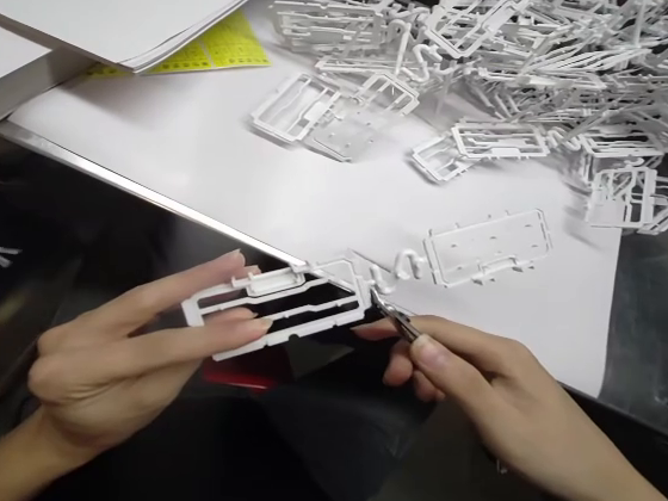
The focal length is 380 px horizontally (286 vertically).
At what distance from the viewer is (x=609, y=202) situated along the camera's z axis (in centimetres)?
35.9

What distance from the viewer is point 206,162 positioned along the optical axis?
0.831ft

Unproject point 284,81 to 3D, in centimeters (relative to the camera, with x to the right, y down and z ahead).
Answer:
(-4.0, -18.1, 27.5)

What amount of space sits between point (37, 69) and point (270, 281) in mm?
224

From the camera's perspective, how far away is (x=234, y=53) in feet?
0.873

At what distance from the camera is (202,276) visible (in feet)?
0.594

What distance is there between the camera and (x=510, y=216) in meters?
0.231

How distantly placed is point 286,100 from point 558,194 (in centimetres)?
28.8

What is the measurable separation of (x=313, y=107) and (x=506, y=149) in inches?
6.89

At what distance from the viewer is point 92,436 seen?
0.201 m

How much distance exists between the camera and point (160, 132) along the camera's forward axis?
0.800ft

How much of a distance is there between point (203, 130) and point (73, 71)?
0.324 feet

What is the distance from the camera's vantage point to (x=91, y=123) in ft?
0.747

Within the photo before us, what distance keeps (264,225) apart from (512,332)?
0.222 meters

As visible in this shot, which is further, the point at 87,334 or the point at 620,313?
the point at 620,313

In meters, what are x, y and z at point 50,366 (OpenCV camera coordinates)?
(-0.119, 0.062, 0.173)

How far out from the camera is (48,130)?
0.717 ft

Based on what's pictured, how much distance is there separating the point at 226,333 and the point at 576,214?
35.5 centimetres

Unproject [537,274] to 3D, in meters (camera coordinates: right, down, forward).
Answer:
(0.172, 0.024, 0.345)
